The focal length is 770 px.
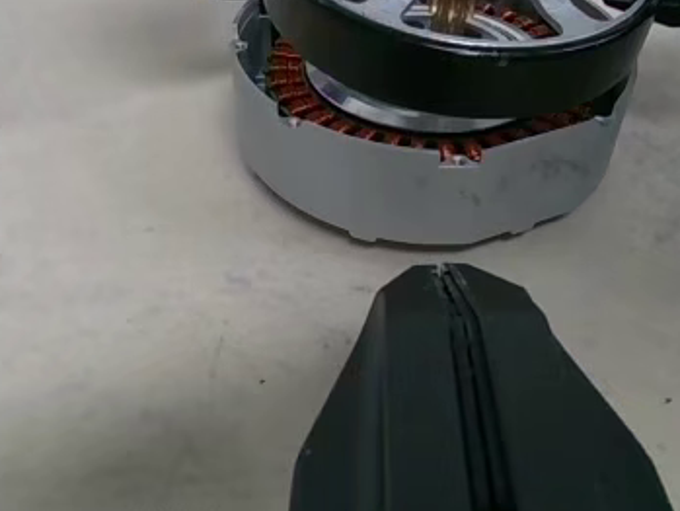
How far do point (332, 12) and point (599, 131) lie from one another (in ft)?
0.196

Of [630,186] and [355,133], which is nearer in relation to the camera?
[355,133]

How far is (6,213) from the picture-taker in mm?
168

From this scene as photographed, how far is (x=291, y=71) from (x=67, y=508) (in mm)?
95

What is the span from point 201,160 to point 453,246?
0.063 m

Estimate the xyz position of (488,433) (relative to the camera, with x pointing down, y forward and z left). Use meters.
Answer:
(0.015, 0.065, -0.013)

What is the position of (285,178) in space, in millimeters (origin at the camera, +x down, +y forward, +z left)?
(-16, 161, 11)

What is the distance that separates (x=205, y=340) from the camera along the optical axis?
144 mm

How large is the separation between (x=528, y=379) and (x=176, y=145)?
135mm

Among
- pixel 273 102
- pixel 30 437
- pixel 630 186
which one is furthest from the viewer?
pixel 630 186

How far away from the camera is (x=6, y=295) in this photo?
0.497 ft

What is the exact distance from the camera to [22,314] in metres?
0.148

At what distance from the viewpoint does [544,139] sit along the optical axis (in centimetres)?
14.5

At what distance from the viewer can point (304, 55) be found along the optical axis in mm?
146

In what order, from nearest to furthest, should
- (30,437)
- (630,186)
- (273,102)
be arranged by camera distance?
(30,437) → (273,102) → (630,186)

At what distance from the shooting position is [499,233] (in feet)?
0.517

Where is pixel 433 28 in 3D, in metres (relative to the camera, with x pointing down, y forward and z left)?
(-0.046, 0.152, -0.019)

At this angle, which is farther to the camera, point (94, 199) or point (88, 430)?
point (94, 199)

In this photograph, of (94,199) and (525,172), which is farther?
(94,199)

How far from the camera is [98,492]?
0.403 feet

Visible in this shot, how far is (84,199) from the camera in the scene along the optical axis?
0.562ft
